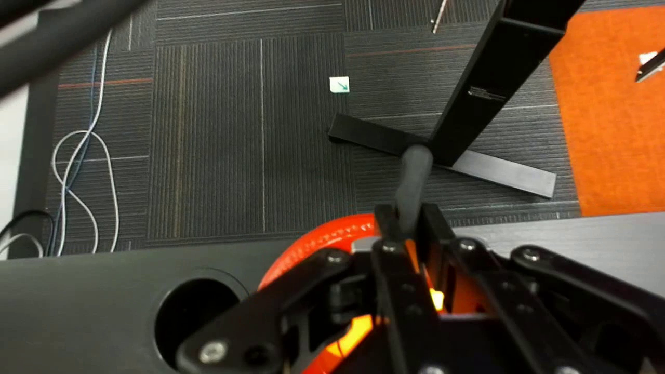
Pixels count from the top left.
Prompt: I need to know: is the bowl located at (316, 240) over 600 millimetres from the camera?
A: Yes
B: No
Response: B

Prompt: In terms of distance from the camera, does the spot at pixel (311, 144) exceed the spot at pixel (617, 256)?
A: No
B: Yes
Response: B

Prompt: What's the distance between the spot at pixel (297, 236) and the bowl located at (316, 240)?
A: 530 millimetres
B: 785 millimetres
Response: B

